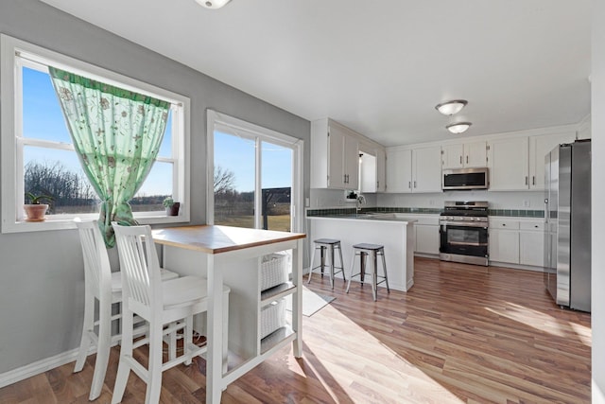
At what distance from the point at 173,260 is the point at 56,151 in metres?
1.13

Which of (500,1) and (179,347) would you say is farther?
(179,347)

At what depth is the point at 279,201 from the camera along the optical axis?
12.6 feet

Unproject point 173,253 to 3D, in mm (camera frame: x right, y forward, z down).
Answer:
(-1065, 2293, 421)

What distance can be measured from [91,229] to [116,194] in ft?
1.74

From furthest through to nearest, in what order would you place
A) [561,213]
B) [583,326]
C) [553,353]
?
[561,213] → [583,326] → [553,353]

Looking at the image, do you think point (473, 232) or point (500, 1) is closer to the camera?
point (500, 1)

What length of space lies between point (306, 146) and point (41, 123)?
3011 millimetres

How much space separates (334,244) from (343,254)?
420mm

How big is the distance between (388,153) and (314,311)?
172 inches

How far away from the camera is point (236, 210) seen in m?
3.24

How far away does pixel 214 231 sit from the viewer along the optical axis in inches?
85.7

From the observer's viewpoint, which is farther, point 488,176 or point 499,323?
point 488,176

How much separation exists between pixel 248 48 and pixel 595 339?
2719mm

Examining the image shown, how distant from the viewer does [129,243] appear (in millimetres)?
1455

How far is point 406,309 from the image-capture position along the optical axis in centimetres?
291

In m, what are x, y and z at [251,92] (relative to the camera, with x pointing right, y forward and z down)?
(-0.58, 3.19, -1.26)

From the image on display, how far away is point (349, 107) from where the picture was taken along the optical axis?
3.68 m

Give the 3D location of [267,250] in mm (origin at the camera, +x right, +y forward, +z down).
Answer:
(-214, 1723, 299)

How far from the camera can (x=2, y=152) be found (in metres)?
1.67

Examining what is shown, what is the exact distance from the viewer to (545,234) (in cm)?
366

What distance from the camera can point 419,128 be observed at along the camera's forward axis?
4.63m

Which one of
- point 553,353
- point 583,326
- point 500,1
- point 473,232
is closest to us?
point 500,1
